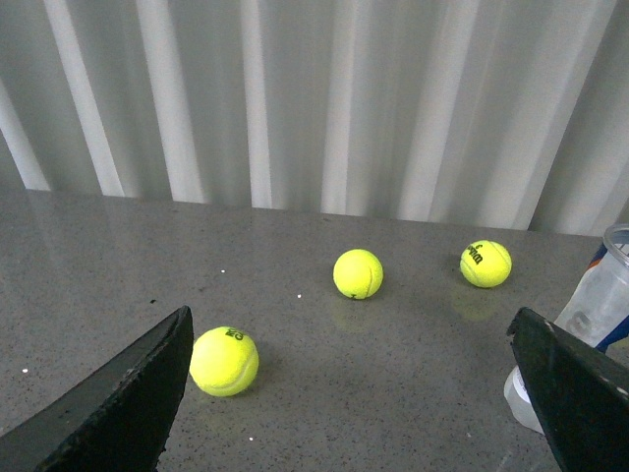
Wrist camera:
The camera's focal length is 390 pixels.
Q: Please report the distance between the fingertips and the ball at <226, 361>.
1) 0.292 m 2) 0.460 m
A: 1
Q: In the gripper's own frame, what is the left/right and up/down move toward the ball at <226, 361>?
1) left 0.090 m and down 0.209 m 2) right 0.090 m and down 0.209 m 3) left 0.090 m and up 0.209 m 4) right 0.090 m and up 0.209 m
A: 1
